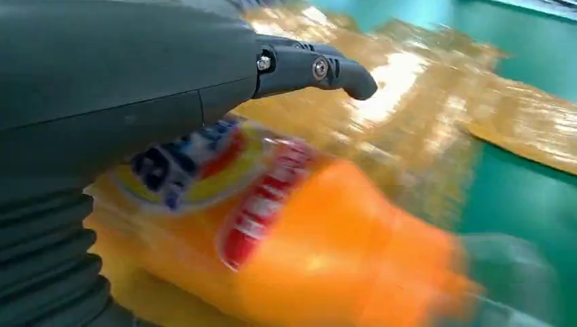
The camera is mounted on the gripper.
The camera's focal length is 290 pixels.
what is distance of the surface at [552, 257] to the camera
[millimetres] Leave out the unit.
182
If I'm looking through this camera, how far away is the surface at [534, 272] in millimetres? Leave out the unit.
175
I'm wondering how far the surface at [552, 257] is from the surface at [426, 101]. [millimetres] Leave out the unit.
156
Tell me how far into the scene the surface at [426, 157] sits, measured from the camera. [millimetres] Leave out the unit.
236
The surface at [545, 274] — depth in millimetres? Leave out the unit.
175
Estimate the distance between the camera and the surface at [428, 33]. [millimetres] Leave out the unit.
382
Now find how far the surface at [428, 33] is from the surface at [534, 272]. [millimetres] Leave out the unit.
319
